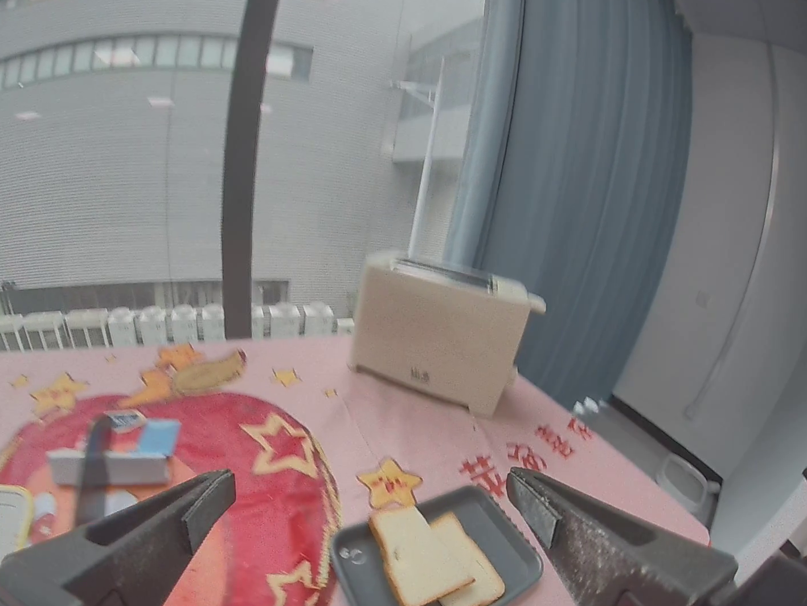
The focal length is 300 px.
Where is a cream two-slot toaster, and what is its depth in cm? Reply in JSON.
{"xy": [438, 329], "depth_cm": 36.2}
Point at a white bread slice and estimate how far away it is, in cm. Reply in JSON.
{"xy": [423, 569], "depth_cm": 15.8}
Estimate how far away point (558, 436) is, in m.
0.317
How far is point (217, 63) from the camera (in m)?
0.559
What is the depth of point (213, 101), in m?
0.632
